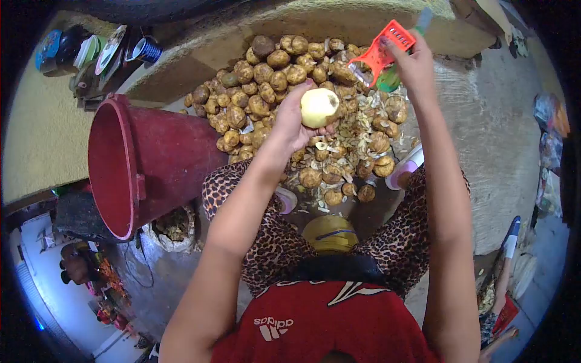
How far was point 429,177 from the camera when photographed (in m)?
0.222

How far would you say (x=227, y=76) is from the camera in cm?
58.6

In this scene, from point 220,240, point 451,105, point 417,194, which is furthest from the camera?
point 451,105

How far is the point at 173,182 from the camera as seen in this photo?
489 millimetres

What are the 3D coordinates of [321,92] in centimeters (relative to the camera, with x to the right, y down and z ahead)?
(4.8, -13.0, 25.4)

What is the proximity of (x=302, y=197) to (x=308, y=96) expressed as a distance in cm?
55.5

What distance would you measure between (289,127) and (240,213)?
15.4cm

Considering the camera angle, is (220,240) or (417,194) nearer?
(220,240)

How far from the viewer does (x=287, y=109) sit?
0.262 metres

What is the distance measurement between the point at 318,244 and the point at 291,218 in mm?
321

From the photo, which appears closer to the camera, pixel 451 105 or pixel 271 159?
pixel 271 159

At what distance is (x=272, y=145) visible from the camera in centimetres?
27.3

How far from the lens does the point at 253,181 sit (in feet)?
0.921

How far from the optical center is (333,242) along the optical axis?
505 millimetres

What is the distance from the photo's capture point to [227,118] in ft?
2.086

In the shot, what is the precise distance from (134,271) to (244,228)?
1881 mm

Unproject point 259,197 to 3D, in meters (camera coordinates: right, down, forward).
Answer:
(-0.048, 0.028, 0.293)

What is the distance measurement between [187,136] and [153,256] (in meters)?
1.148

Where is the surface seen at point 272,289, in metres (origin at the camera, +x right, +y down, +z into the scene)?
(-0.026, 0.165, 0.248)

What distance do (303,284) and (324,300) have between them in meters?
0.050

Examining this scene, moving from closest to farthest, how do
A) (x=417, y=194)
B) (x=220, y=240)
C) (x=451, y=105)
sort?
(x=220, y=240)
(x=417, y=194)
(x=451, y=105)

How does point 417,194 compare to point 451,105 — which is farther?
point 451,105

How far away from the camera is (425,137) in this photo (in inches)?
8.19
